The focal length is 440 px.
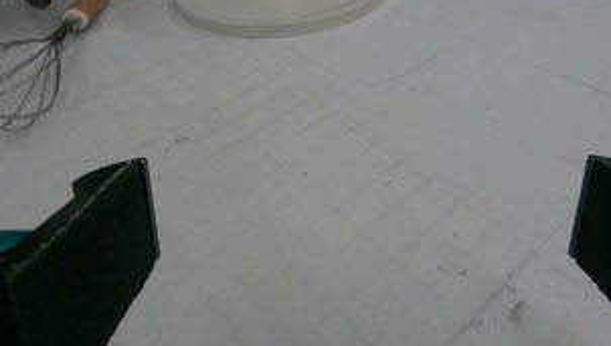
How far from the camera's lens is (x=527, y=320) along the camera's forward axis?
0.169 meters

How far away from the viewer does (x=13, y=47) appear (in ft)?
1.239

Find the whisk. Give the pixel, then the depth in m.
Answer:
(9, 85), 0.333 m

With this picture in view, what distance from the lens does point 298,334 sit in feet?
0.574

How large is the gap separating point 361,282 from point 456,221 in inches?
2.16

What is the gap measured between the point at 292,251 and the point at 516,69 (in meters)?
0.196

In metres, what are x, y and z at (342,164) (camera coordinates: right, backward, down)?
(0.020, -0.238, -0.005)

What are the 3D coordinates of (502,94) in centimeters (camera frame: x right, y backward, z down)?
(12.2, -26.7, -4.9)

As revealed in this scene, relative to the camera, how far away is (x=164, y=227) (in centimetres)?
22.0

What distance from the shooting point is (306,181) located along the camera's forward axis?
9.16 inches

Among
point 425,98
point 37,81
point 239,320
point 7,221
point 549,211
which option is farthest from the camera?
point 37,81

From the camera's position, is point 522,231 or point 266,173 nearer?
point 522,231

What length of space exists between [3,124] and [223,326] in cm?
22.7

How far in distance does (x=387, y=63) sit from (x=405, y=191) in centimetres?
12.0

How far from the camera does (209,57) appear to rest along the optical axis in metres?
0.333

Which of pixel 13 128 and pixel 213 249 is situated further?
pixel 13 128

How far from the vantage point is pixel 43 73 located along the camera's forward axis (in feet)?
1.117

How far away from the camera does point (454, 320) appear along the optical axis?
172 mm
